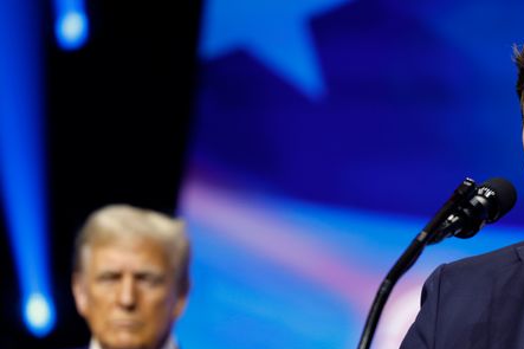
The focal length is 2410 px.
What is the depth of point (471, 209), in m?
4.770
